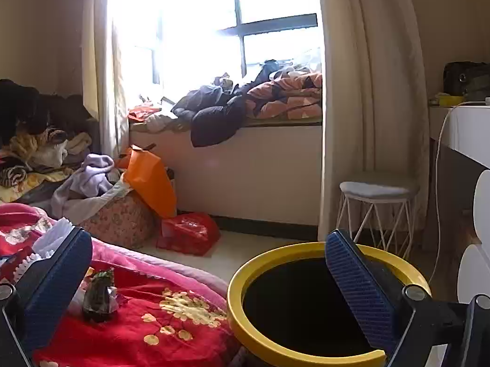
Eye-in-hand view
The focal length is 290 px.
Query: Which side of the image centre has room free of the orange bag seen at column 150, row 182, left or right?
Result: Right
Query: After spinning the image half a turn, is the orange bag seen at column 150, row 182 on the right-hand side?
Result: Yes
